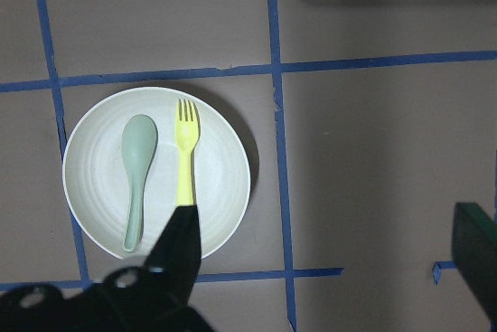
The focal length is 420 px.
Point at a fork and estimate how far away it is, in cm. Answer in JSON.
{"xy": [185, 114], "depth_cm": 44.9}
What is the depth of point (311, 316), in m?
0.50
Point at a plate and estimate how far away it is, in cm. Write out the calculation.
Pixel: (95, 182)
Edge pixels: (62, 172), (248, 172)
Size in the image = 248 - 62 = 186 px
Real size: about 19.6 cm
Depth = focal length * real size / size in the image = 420 * 19.6 / 186 = 44.3 cm
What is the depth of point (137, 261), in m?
0.48
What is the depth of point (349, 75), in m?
0.45
